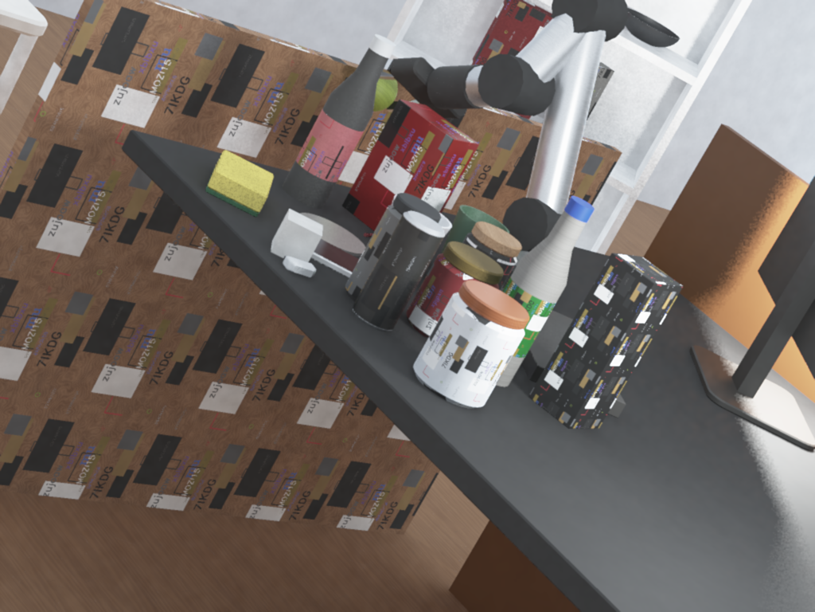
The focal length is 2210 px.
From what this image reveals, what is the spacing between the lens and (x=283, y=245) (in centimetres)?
257.0

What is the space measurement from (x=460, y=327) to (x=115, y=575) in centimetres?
94.8

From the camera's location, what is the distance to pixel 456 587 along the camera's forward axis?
3.654 meters

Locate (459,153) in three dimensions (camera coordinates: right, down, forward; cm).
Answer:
(6.7, -19.6, 283.5)

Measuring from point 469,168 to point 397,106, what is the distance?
539mm

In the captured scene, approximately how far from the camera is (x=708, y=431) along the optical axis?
281.2 cm

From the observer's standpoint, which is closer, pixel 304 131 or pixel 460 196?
pixel 304 131

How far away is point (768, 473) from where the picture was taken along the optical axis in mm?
2775

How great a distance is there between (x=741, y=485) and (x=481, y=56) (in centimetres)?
208.0

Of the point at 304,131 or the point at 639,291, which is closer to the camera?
the point at 639,291

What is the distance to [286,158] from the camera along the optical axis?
3154 millimetres

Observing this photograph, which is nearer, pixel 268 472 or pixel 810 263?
pixel 810 263

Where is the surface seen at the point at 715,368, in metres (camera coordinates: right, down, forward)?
(0.430, 0.087, 3.075)

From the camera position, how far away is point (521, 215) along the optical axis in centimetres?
291.3

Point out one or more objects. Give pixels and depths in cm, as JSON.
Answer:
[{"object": "bottle", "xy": [337, 129], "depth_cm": 279.3}]

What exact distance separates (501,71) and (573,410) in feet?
1.791

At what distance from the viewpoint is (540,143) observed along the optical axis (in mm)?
2923

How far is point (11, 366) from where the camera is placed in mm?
3067
